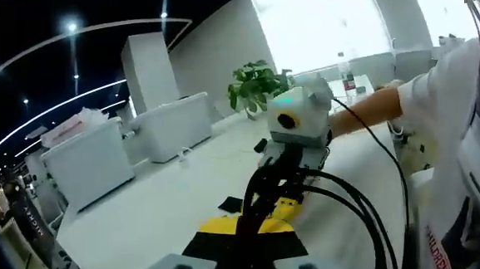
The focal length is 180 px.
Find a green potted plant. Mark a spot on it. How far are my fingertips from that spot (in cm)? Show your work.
Where the fingertips would meet: pixel (242, 196), depth ≈ 12.4 cm
Green potted plant: pixel (255, 85), depth ≈ 94.2 cm
Forward = object depth - fingertip depth = 94.2 - 12.4 = 81.8 cm
Right of the fingertips ≈ 5.5 cm
Down from the fingertips ≈ -29.2 cm
Total distance = sqrt(forward^2 + right^2 + down^2) = sqrt(81.8^2 + 5.5^2 + (-29.2)^2) = 87.0 cm
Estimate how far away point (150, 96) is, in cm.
263.0
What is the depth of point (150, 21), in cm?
231.8
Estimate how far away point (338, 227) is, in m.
0.171
